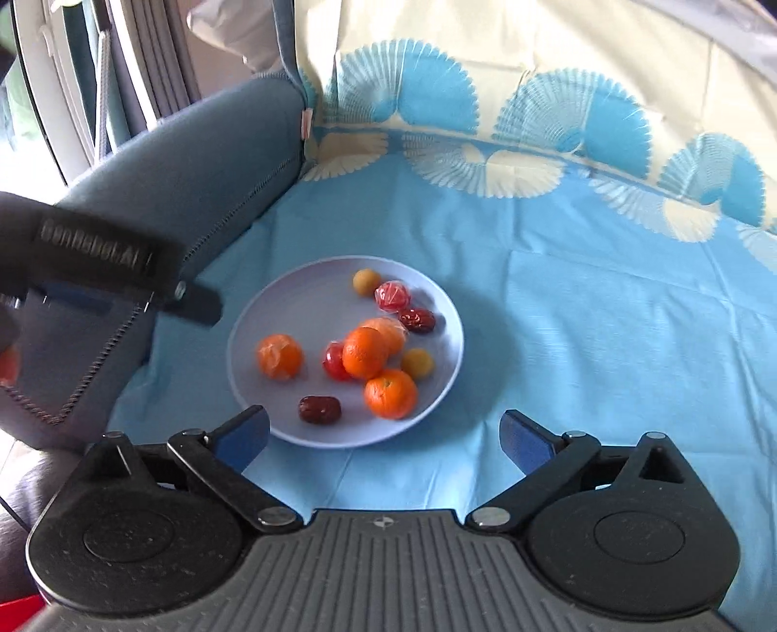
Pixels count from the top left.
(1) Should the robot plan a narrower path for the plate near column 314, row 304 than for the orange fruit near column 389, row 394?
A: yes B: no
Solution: B: no
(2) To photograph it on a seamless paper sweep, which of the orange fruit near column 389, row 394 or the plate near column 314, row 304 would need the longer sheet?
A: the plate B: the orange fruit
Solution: A: the plate
